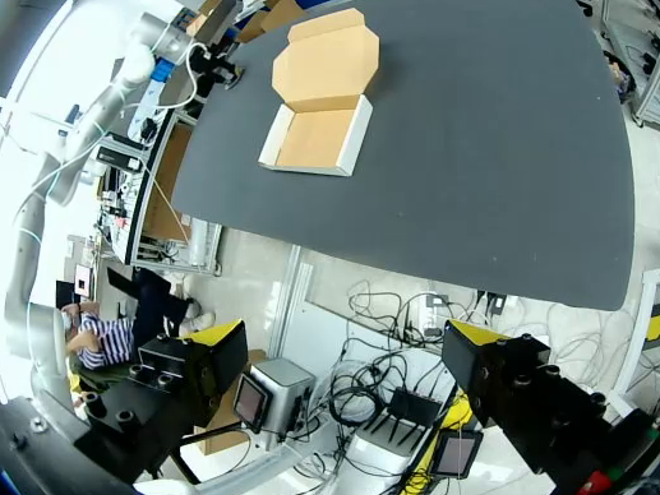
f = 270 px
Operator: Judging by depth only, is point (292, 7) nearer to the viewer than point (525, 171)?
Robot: no
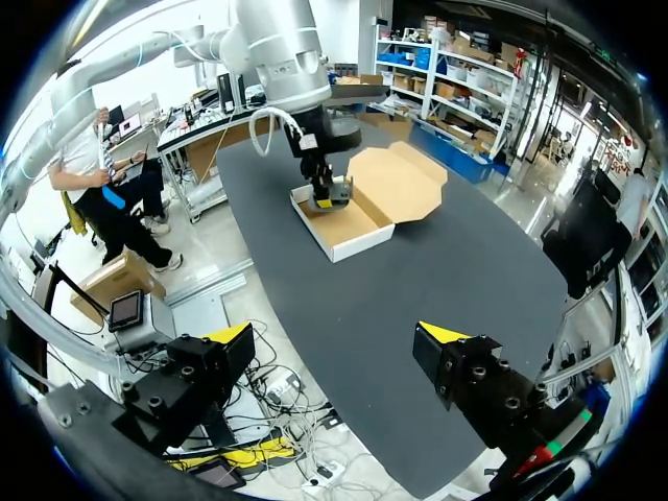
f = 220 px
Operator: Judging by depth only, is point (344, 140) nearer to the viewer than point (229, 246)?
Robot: yes
